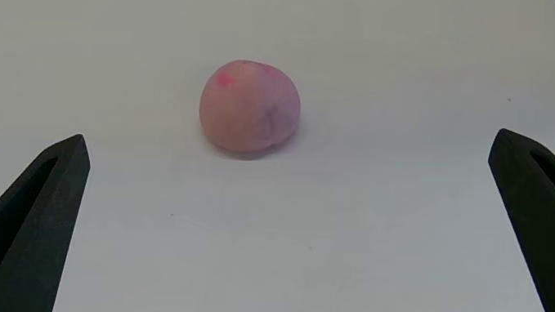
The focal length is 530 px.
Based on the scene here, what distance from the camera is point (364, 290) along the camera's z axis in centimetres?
26.7

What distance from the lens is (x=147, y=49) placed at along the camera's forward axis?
0.410 meters

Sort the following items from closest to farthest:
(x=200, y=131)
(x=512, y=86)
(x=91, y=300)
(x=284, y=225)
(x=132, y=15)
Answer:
(x=91, y=300) < (x=284, y=225) < (x=200, y=131) < (x=512, y=86) < (x=132, y=15)

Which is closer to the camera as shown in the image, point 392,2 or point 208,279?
point 208,279

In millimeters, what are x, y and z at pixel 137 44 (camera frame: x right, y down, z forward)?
(-111, -88, 413)

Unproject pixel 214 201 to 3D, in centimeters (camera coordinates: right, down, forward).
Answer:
(-3.7, 2.7, 30.5)

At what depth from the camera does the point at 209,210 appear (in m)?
0.300

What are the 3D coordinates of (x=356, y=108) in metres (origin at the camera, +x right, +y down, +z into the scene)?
(0.053, -0.032, 0.366)

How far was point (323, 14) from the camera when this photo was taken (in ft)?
1.467

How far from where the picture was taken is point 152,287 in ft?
0.866

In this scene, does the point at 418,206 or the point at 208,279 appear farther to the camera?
the point at 418,206

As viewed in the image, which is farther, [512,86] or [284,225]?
[512,86]

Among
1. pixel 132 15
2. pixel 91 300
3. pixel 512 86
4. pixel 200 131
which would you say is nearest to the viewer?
pixel 91 300

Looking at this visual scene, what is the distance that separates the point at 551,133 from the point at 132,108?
0.278m

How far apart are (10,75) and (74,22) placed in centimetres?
7.8

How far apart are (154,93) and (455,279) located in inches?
9.06

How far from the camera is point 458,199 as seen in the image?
31.2 centimetres

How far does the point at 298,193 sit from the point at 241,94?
6.8 centimetres

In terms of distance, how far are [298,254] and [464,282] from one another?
0.085 meters

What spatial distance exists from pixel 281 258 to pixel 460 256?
0.309 ft

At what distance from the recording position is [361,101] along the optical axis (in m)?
0.371

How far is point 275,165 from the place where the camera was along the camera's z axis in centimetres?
32.7

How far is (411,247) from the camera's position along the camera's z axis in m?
0.287
